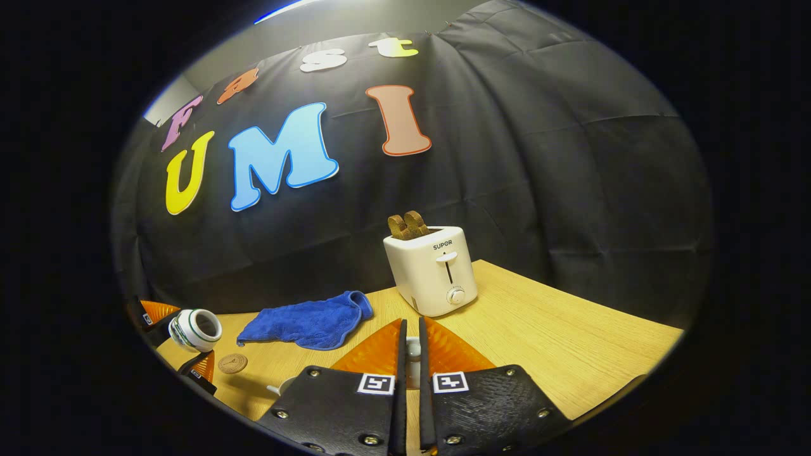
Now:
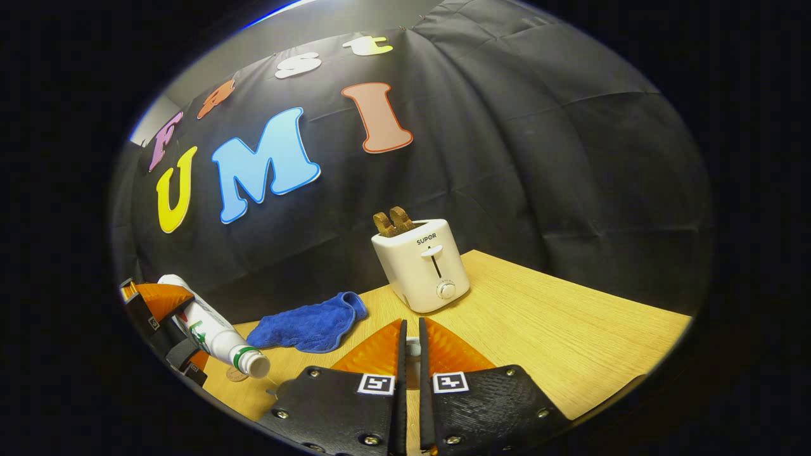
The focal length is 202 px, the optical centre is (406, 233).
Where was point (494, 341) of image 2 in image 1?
[500, 346]
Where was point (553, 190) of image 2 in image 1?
[563, 207]
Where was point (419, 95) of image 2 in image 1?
[441, 102]
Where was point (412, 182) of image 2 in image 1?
[427, 187]
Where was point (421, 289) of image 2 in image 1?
[431, 293]
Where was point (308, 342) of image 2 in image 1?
[311, 339]
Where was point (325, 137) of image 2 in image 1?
[346, 135]
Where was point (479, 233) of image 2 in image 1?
[487, 243]
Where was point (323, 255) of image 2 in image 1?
[332, 252]
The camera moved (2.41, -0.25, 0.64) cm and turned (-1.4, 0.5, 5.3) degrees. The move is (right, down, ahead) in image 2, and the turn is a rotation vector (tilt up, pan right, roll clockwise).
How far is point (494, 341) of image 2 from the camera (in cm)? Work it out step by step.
Same point in image 1: (500, 346)
Lens distortion: too large to triangulate
Depth ≈ 19.1 cm
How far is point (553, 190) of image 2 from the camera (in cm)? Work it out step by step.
Same point in image 1: (563, 207)
Lens distortion: too large to triangulate
Depth ≈ 36.4 cm
